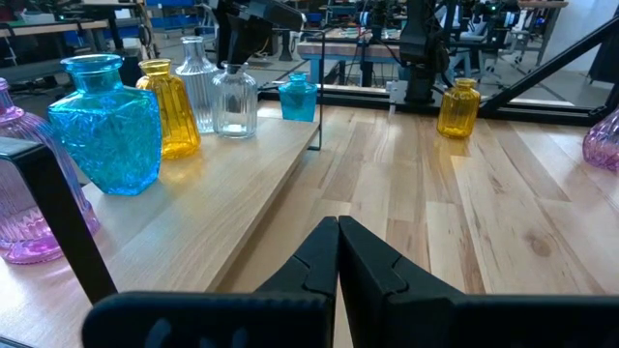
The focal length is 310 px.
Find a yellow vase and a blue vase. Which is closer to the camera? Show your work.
Yellow vase: pixel (179, 129), depth ≈ 37.5 cm
Blue vase: pixel (106, 122), depth ≈ 25.9 cm
Comparison: 25.9 < 37.5
Closer to the camera: blue vase
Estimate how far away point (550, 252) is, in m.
0.307
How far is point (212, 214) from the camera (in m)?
0.289
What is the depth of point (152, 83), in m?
0.346
